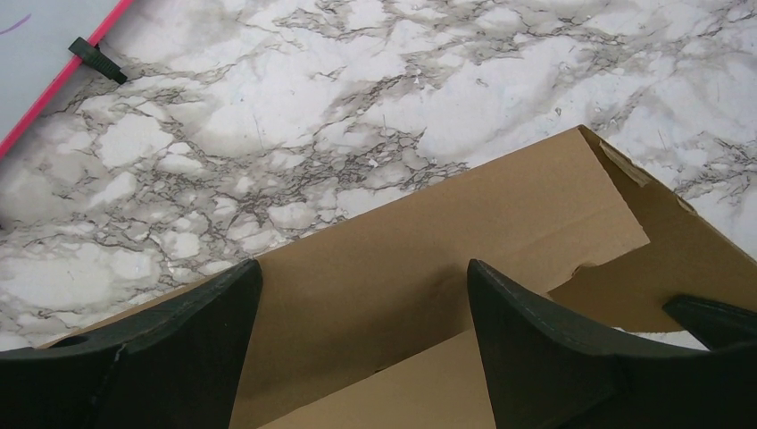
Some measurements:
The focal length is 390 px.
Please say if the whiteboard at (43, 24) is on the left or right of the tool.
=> left
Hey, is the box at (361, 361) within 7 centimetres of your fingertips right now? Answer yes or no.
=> yes
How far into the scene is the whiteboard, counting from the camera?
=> about 27.4 centimetres
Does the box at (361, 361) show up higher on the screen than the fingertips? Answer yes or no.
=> no
